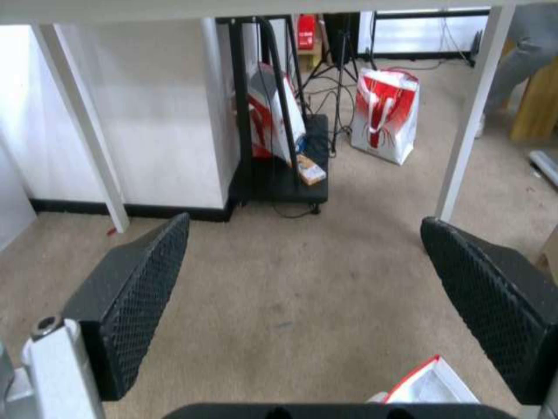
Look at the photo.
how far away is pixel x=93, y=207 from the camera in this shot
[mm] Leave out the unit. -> 1219
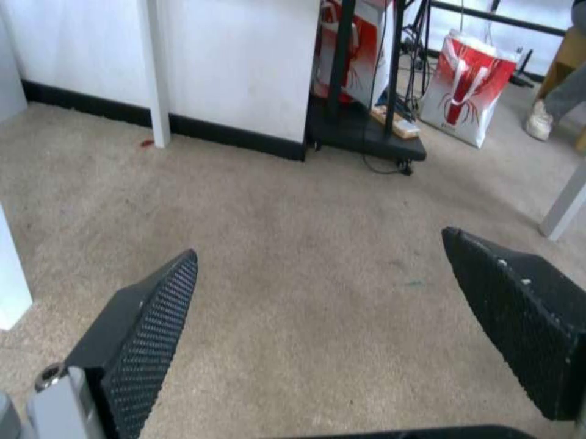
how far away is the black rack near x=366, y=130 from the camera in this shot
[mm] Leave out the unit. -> 1018
